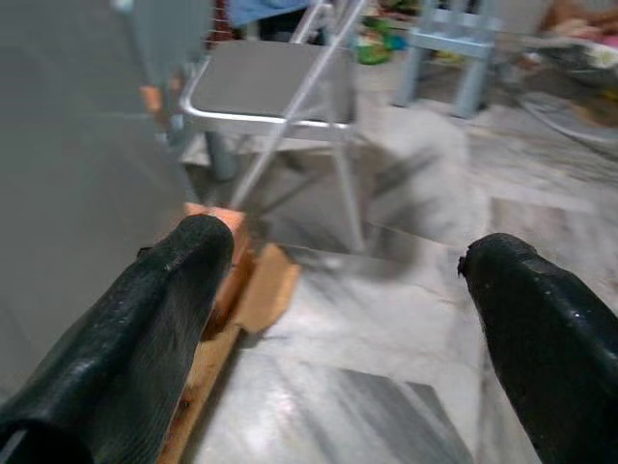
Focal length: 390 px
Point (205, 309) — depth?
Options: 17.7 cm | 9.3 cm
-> 9.3 cm
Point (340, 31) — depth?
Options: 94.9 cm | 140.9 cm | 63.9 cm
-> 63.9 cm
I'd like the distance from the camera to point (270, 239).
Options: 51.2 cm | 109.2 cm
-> 109.2 cm
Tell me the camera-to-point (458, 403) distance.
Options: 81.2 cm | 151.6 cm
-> 81.2 cm
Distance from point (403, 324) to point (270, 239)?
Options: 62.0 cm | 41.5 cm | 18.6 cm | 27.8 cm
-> 41.5 cm
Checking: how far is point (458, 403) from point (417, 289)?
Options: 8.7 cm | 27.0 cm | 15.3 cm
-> 27.0 cm
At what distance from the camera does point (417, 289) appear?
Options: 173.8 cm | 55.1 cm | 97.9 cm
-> 97.9 cm
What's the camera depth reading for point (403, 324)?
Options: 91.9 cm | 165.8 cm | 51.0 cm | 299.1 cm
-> 91.9 cm
